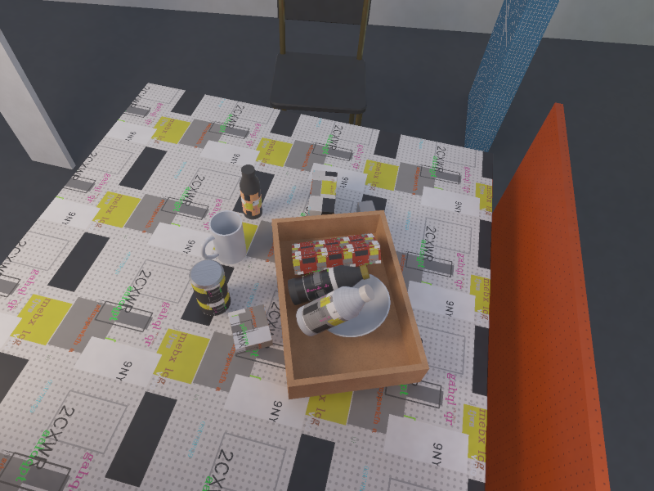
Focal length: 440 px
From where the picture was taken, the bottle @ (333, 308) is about 32in away.
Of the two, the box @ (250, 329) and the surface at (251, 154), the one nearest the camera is the box @ (250, 329).
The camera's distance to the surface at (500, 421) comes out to 40in.
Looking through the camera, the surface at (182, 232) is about 41in away.
